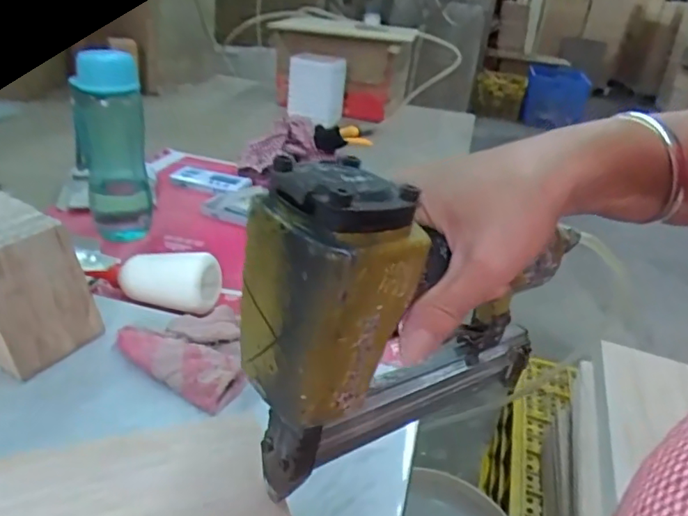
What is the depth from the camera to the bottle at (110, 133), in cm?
71.1
